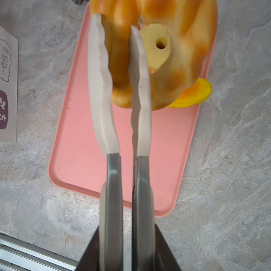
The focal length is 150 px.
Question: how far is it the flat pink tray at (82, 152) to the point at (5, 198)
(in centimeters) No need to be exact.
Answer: 20

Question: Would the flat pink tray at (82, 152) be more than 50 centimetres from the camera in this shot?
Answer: No.

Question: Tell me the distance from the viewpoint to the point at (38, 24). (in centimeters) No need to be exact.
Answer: 34

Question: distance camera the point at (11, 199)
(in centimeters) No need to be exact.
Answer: 31

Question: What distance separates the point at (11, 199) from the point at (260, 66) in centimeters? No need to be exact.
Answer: 58

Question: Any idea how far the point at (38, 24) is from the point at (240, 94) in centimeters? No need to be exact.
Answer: 45

